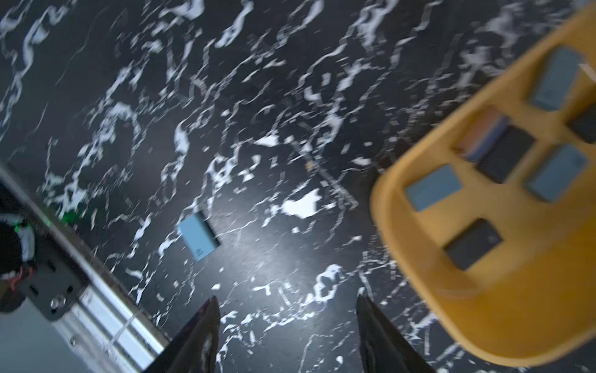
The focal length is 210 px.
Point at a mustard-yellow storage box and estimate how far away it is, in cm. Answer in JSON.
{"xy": [528, 291], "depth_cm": 17.7}
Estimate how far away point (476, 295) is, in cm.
19.8
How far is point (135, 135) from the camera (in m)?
0.24
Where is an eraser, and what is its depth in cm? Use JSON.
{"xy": [199, 238], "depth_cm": 22.7}
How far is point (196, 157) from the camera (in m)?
0.23
